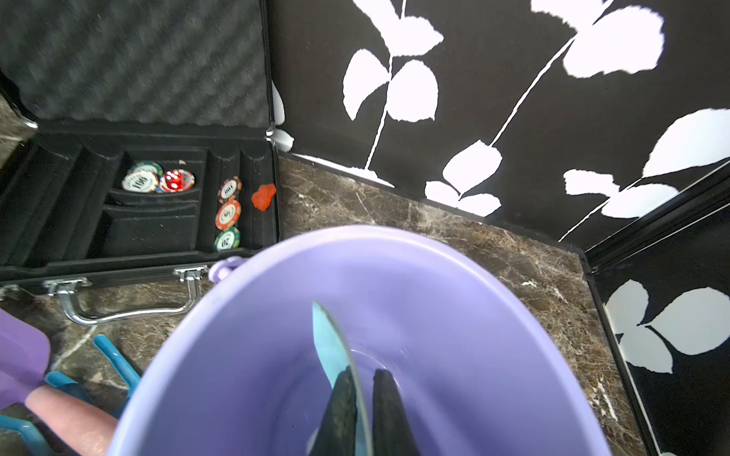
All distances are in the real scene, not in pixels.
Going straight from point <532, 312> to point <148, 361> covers 18.7 inches.
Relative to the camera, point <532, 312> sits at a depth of 14.7 inches.
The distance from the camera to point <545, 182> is 16.5 inches.
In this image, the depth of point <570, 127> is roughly 13.9 inches.
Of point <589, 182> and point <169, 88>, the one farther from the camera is point <589, 182>.
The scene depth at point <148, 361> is 9.8 inches.
